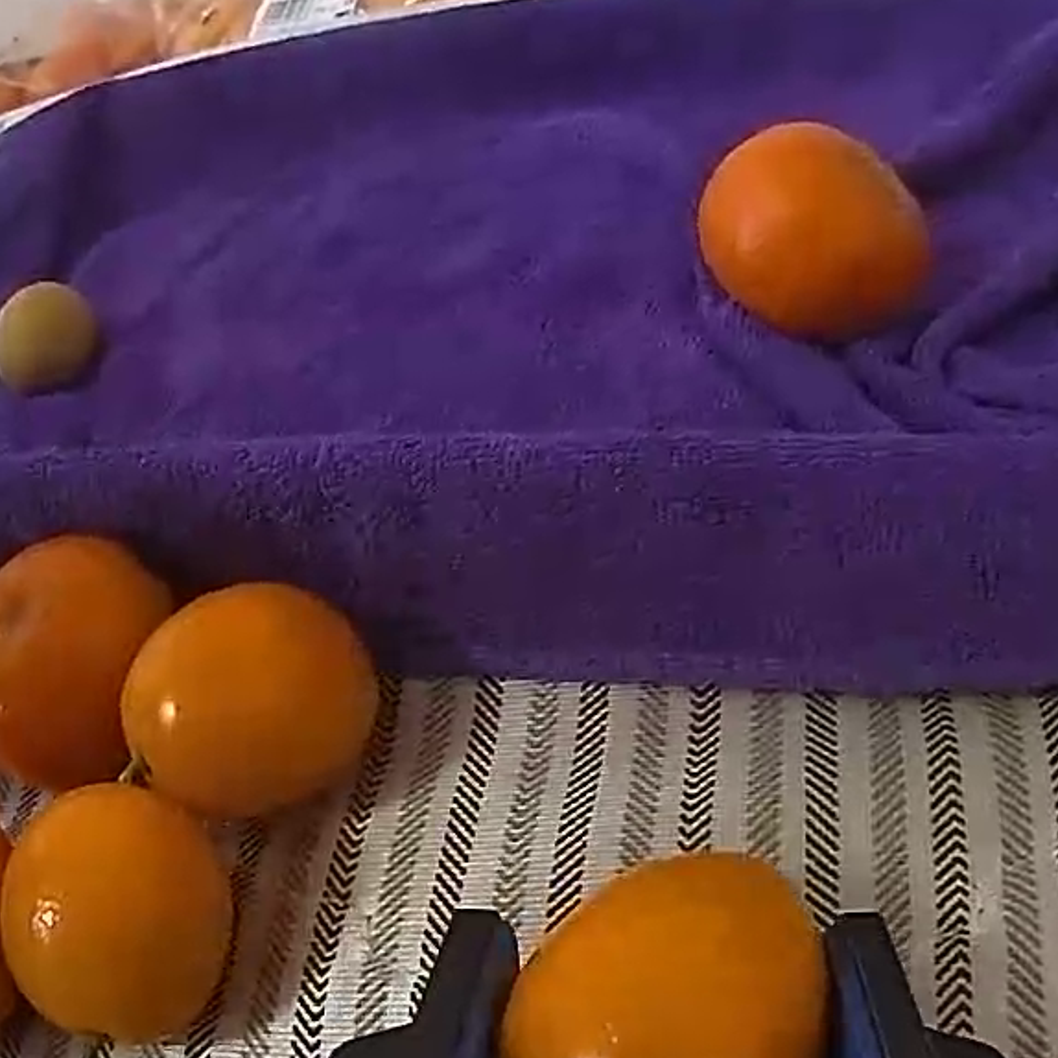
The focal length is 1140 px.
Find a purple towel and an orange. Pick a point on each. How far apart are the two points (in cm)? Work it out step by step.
Purple towel: pixel (424, 362), depth ≈ 21.6 cm
Orange: pixel (660, 1034), depth ≈ 9.7 cm
Gap across the image ≈ 10.2 cm
Depth gap = 21.6 − 9.7 = 11.9 cm
Distance = √(gap across the image² + depth gap²) = √(10.2² + 11.9²) = 15.7 cm
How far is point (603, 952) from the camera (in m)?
0.103
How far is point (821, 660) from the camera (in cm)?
14.8
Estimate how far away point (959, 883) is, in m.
0.133
